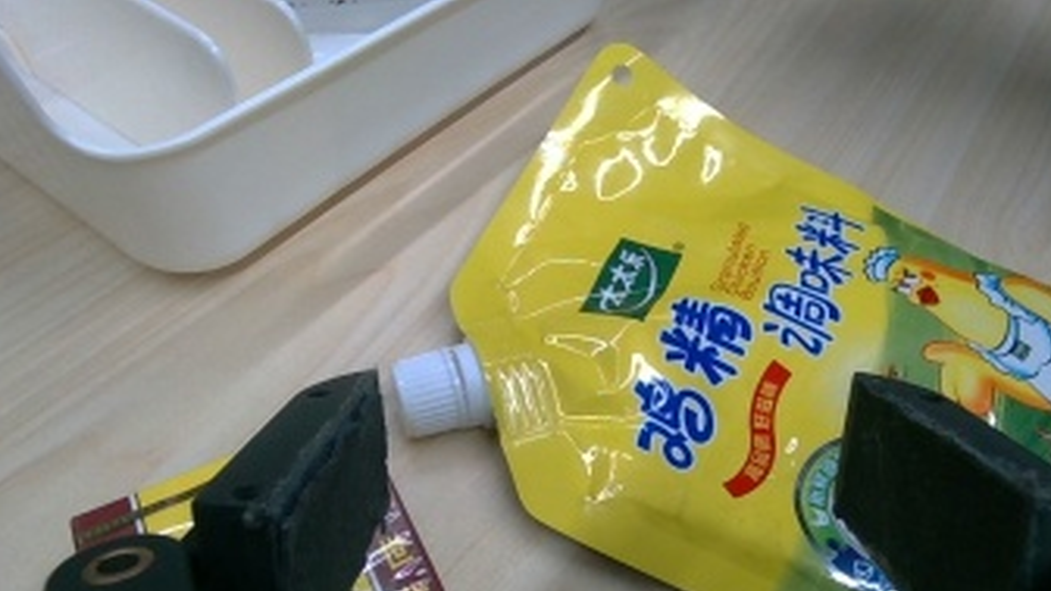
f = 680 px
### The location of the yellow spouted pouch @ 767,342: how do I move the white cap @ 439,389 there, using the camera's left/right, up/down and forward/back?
right by 8.3cm, up by 1.2cm, forward by 1.5cm

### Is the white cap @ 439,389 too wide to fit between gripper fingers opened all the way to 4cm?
nope

